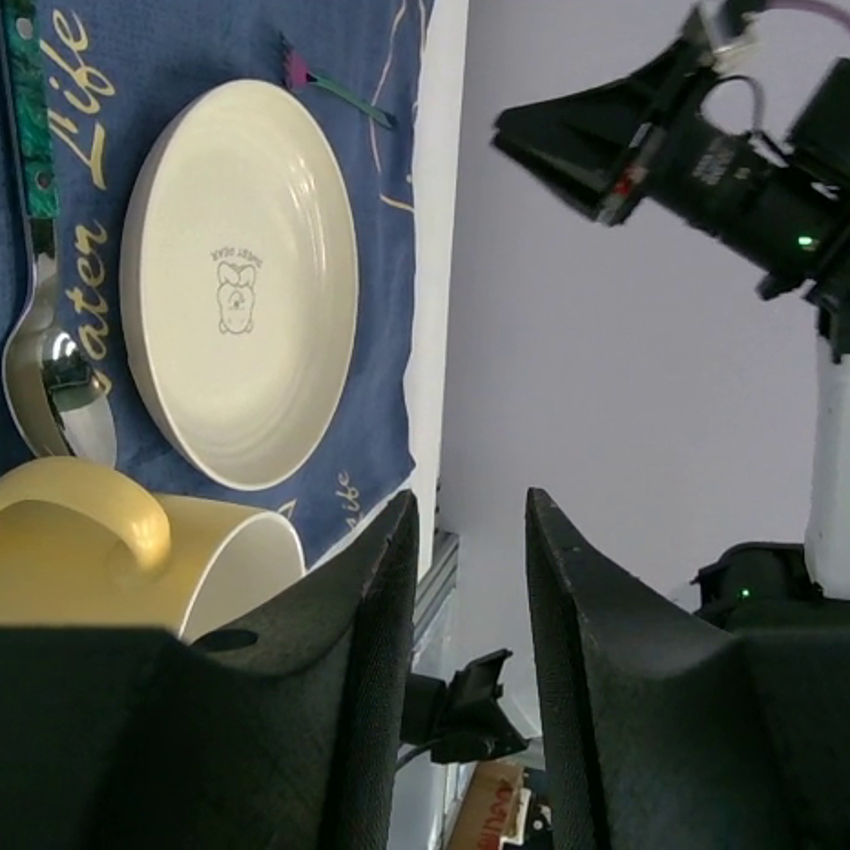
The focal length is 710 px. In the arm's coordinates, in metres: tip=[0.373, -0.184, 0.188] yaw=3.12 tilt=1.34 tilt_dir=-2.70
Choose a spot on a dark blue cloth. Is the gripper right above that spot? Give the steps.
Dark blue cloth: pixel (135, 46)
Where the gripper would land: left of the picture
Gap right in the picture ~ 0.145 m
Gap up in the picture ~ 0.096 m
Picture right, in the arm's axes = (cos(yaw), sin(yaw)) = (cos(3.12), sin(3.12)) = (-1.000, 0.022)
Picture up, in the arm's axes = (-sin(yaw), cos(yaw)) = (-0.022, -1.000)
Move = gap right * picture right + gap up * picture up = 0.145 * (-1.000, 0.022) + 0.096 * (-0.022, -1.000) = (-0.147, -0.093) m
Goal = tip + move = (0.373, -0.184) + (-0.147, -0.093) = (0.226, -0.277) m
Distance to move = sqrt((-0.147)**2 + (-0.093)**2) = 0.174 m
Lined up (within 0.02 m)? 0.174 >= 0.02, so no
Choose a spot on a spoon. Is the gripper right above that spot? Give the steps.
Spoon: pixel (59, 404)
Where the gripper would land: left of the picture
Gap right in the picture ~ 0.057 m
Gap up in the picture ~ -0.019 m
Picture right, in the arm's axes = (cos(yaw), sin(yaw)) = (cos(3.12), sin(3.12)) = (-1.000, 0.022)
Picture up, in the arm's axes = (-sin(yaw), cos(yaw)) = (-0.022, -1.000)
Move = gap right * picture right + gap up * picture up = 0.057 * (-1.000, 0.022) + (-0.019) * (-0.022, -1.000) = (-0.057, 0.020) m
Goal = tip + move = (0.373, -0.184) + (-0.057, 0.020) = (0.316, -0.164) m
Distance to move = sqrt((-0.057)**2 + 0.020**2) = 0.060 m
Lined up (within 0.02 m)? 0.060 >= 0.02, so no
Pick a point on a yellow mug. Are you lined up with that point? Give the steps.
Yellow mug: pixel (62, 544)
Where the gripper would land: left of the picture
Gap right in the picture ~ 0.012 m
Gap up in the picture ~ -0.041 m
Picture right, in the arm's axes = (cos(yaw), sin(yaw)) = (cos(3.12), sin(3.12)) = (-1.000, 0.022)
Picture up, in the arm's axes = (-sin(yaw), cos(yaw)) = (-0.022, -1.000)
Move = gap right * picture right + gap up * picture up = 0.012 * (-1.000, 0.022) + (-0.041) * (-0.022, -1.000) = (-0.011, 0.041) m
Goal = tip + move = (0.373, -0.184) + (-0.011, 0.041) = (0.362, -0.143) m
Distance to move = sqrt((-0.011)**2 + 0.041**2) = 0.042 m
Lined up (within 0.02 m)? 0.042 >= 0.02, so no
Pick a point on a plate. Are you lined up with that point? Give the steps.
Plate: pixel (238, 238)
Where the gripper would land: left of the picture
Gap right in the picture ~ 0.198 m
Gap up in the picture ~ 0.012 m
Picture right, in the arm's axes = (cos(yaw), sin(yaw)) = (cos(3.12), sin(3.12)) = (-1.000, 0.022)
Picture up, in the arm's axes = (-sin(yaw), cos(yaw)) = (-0.022, -1.000)
Move = gap right * picture right + gap up * picture up = 0.198 * (-1.000, 0.022) + 0.012 * (-0.022, -1.000) = (-0.198, -0.008) m
Goal = tip + move = (0.373, -0.184) + (-0.198, -0.008) = (0.175, -0.192) m
Distance to move = sqrt((-0.198)**2 + (-0.008)**2) = 0.198 m
Lined up (within 0.02 m)? 0.198 >= 0.02, so no
